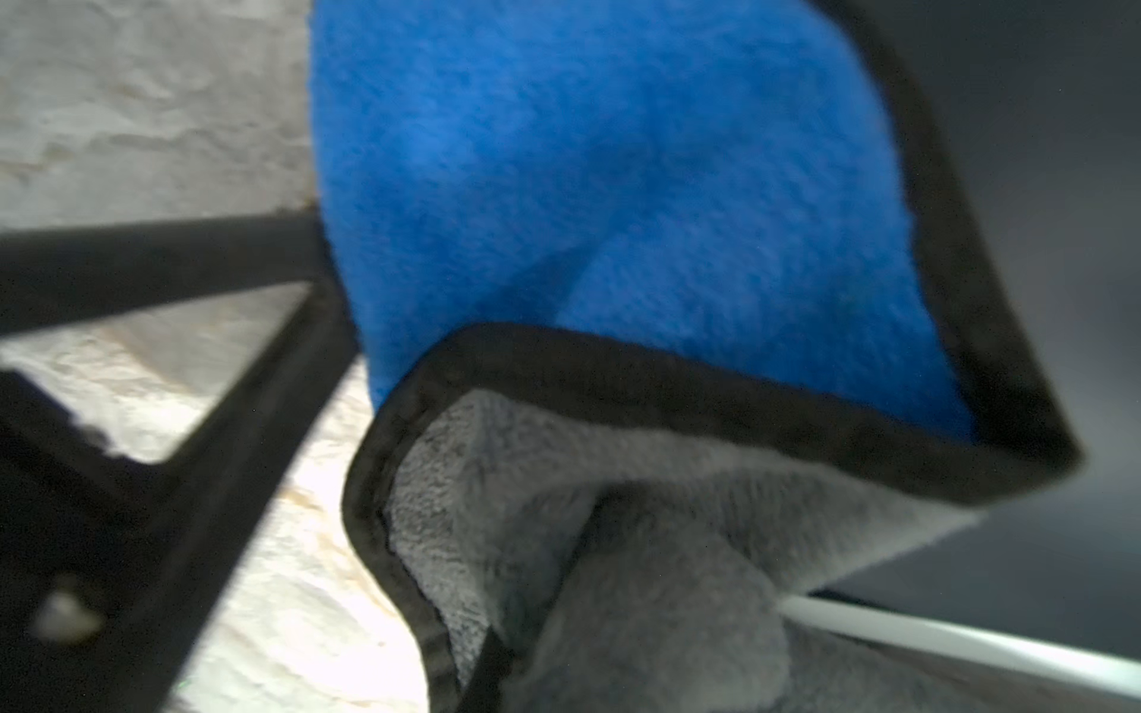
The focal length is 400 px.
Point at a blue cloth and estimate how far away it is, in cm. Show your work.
Position in the image: (627, 169)
Edges: (324, 219), (910, 219)
Size in the image = 910 - 324 = 586 px
True size ≈ 11.3 cm
Distance = focal length * true size / size in the image = 400 * 11.3 / 586 = 7.7 cm
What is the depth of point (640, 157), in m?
0.07
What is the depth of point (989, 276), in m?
0.07
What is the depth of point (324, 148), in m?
0.08
